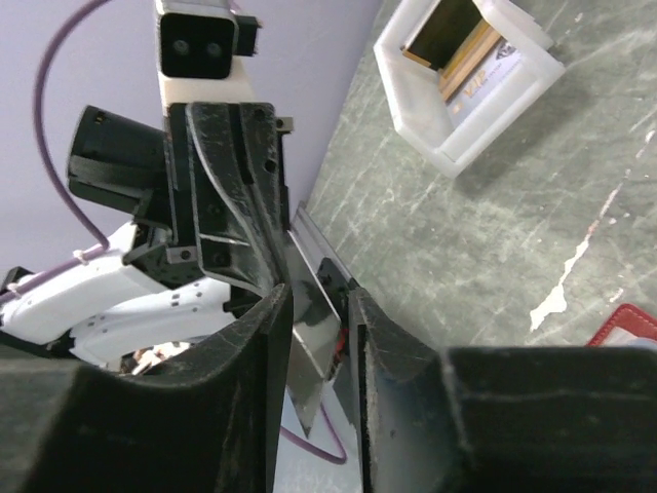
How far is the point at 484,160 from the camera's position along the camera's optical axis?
1.206 feet

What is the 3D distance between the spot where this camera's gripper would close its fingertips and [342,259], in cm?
42.8

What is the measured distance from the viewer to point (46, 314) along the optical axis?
1.288 ft

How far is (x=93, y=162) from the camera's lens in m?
0.28

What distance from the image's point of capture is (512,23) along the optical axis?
0.28 metres

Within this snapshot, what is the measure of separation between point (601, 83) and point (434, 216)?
17.9 cm

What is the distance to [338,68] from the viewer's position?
679 mm

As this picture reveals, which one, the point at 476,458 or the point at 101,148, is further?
the point at 101,148

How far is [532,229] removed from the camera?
307mm

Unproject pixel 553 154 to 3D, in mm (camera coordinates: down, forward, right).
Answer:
(-68, 304, 165)

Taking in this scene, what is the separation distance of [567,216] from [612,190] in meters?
0.03

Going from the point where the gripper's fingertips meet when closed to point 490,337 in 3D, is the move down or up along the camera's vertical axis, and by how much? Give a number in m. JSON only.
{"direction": "down", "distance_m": 0.058}

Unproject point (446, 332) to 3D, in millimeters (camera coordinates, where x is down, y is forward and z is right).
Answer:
(81, 367, 100)

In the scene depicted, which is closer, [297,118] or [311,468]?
[311,468]

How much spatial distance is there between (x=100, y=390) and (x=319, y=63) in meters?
0.70

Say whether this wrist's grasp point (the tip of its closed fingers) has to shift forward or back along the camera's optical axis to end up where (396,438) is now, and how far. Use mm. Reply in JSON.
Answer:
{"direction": "back", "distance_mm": 93}

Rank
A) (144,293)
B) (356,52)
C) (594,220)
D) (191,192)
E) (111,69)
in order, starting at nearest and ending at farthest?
1. (191,192)
2. (594,220)
3. (144,293)
4. (111,69)
5. (356,52)

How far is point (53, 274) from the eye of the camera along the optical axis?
0.39 metres

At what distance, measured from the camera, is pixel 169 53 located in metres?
0.23

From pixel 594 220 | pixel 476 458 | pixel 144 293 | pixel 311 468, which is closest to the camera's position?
pixel 476 458

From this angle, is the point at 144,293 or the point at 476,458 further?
the point at 144,293

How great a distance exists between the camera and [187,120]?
0.22 metres

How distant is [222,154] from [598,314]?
24.8 centimetres

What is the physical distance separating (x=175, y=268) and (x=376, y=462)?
0.32m

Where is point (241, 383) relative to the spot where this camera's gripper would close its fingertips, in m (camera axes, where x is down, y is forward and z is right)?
(0.010, -0.074, -0.015)

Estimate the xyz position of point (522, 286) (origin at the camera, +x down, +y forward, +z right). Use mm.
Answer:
(32, 306, 141)

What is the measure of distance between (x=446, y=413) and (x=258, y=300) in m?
0.43
